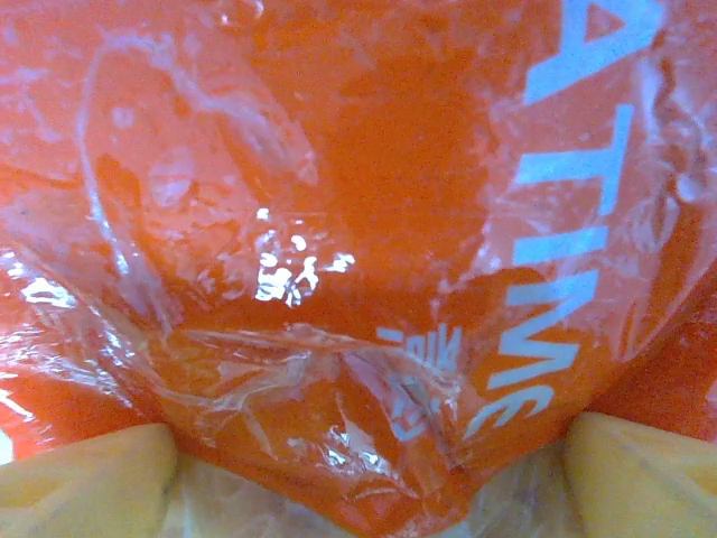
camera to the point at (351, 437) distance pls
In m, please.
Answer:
0.078 metres.
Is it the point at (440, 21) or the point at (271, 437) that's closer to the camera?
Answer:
Should be the point at (440, 21).
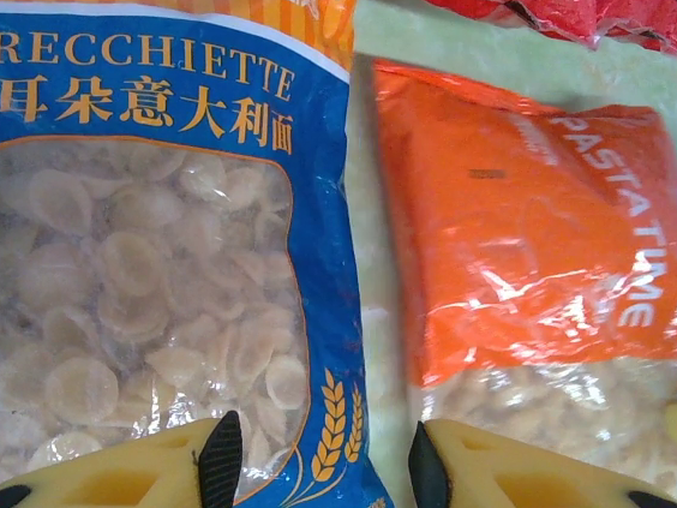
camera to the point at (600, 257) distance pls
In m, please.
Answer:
0.241 metres.
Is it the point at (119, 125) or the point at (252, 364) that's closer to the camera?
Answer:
Should be the point at (119, 125).
